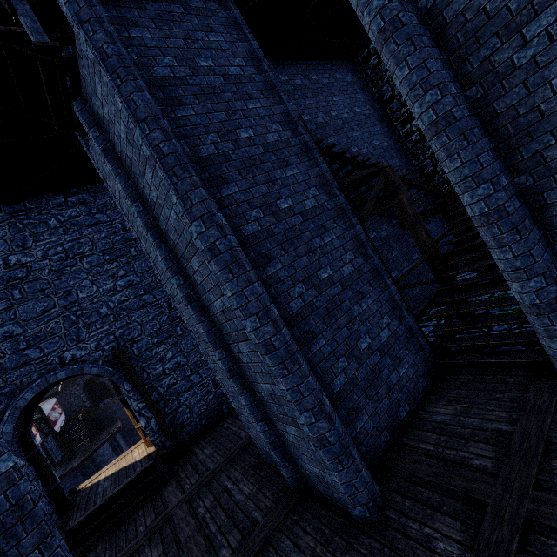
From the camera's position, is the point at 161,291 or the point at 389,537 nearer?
the point at 389,537

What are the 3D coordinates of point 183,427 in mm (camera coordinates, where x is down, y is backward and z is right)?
(5225, -9750, -3336)

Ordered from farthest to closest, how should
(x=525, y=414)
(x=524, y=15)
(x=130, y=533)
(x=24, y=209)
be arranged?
(x=24, y=209) → (x=130, y=533) → (x=525, y=414) → (x=524, y=15)

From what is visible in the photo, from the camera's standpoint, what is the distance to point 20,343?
8.30 meters

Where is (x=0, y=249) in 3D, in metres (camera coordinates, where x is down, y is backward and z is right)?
(-0.90, -8.64, -8.63)

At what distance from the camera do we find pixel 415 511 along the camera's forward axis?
12.0 feet

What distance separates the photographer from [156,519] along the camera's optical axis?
21.5 feet

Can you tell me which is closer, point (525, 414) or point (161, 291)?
point (525, 414)

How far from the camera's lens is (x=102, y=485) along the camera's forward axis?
8836 millimetres

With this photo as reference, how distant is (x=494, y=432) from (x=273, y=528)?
12.3ft

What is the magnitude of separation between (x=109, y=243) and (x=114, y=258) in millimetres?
587

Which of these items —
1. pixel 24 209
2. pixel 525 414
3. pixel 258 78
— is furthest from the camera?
pixel 24 209

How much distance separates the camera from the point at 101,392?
3953cm

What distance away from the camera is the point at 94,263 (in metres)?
9.77

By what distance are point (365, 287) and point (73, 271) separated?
948 cm

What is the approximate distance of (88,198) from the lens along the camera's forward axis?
10219mm

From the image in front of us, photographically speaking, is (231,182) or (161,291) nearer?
(231,182)

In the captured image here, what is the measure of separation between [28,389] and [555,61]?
13.1 metres

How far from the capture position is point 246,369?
4.68 m

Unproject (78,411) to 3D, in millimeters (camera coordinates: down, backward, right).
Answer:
(15875, -33312, -23891)

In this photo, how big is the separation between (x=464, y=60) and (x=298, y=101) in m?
6.27

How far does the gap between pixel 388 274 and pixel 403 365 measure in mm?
1912

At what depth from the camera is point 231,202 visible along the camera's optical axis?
4.63m
